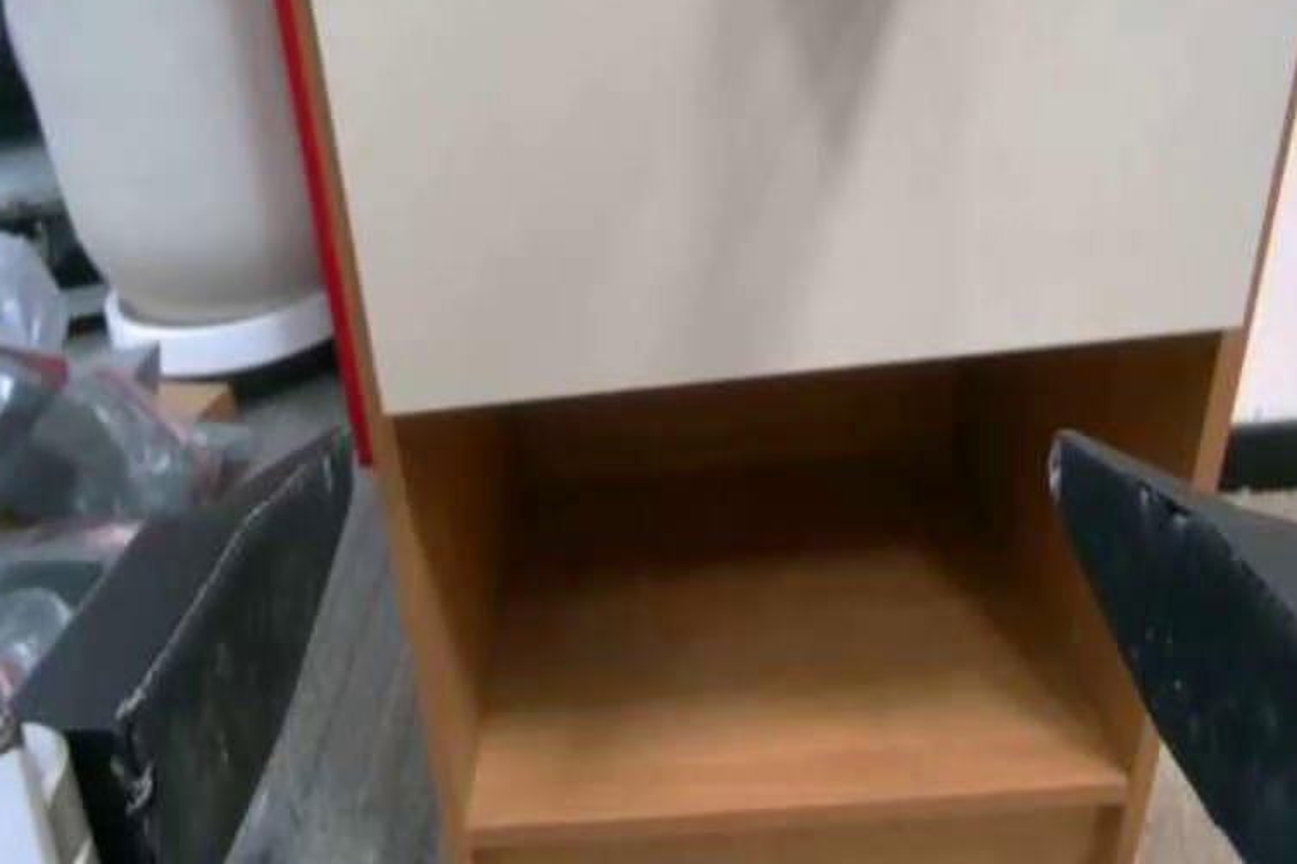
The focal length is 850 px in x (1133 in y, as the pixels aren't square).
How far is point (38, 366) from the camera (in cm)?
65.9
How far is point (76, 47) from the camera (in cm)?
86.3
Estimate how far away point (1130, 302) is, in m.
0.341
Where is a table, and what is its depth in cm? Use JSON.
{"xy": [809, 128], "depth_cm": 31.4}
